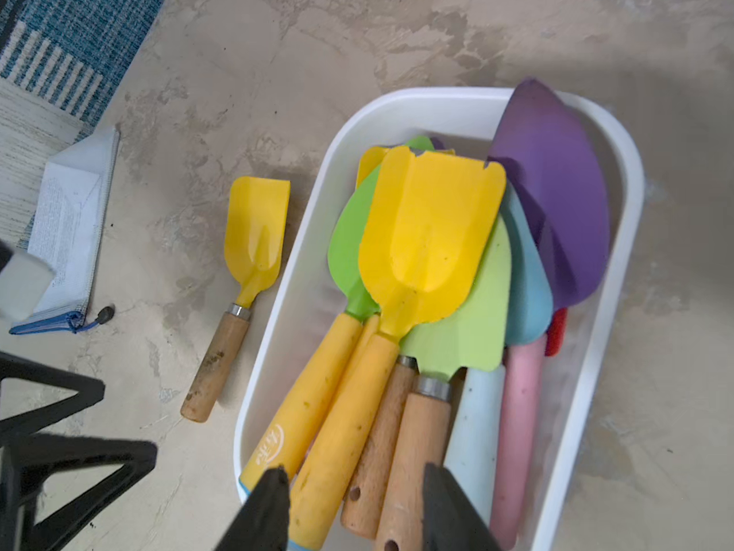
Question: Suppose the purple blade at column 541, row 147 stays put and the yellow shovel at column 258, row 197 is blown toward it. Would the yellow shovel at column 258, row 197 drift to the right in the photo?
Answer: yes

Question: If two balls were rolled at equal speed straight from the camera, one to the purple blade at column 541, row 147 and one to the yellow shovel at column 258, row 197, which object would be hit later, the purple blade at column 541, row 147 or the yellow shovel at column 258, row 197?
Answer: the yellow shovel

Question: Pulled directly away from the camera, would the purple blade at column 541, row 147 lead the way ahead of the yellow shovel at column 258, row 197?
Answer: no

